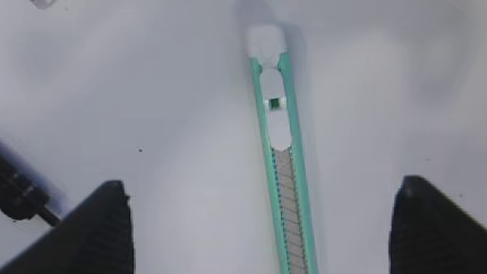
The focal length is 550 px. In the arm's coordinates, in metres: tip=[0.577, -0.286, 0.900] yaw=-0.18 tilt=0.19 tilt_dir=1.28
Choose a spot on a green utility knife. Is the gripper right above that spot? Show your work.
Green utility knife: pixel (266, 45)
Spot straight below the gripper: (249, 84)
Gap right in the image ≈ 0.008 m
Gap up in the image ≈ 0.015 m
Image right, in the arm's axes = (cos(yaw), sin(yaw)) = (cos(-0.18), sin(-0.18)) = (0.984, -0.179)
Image up, in the arm's axes = (-sin(yaw), cos(yaw)) = (0.179, 0.984)
Move = gap right × image right + gap up × image up = 0.008 × (0.984, -0.179) + 0.015 × (0.179, 0.984) = (0.011, 0.013) m
New position = tip + move = (0.577, -0.286) + (0.011, 0.013) = (0.588, -0.273) m
Distance to move = √(0.011² + 0.013²) = 0.017 m
Lined up (within 0.02 m)? 0.017 < 0.02, so yes
